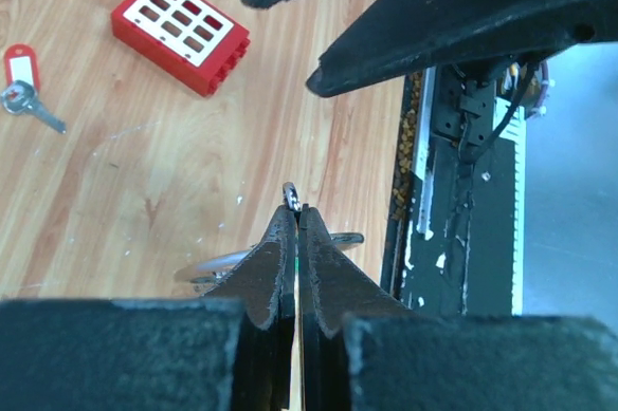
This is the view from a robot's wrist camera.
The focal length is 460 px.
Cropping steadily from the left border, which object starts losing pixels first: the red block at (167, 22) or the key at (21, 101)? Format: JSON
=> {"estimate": "the key"}
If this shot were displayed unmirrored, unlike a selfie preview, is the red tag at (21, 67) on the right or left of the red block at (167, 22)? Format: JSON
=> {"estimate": "left"}
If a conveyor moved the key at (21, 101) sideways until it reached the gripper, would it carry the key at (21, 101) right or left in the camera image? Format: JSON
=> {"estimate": "right"}
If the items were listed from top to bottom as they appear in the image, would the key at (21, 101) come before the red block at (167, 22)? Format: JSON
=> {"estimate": "no"}
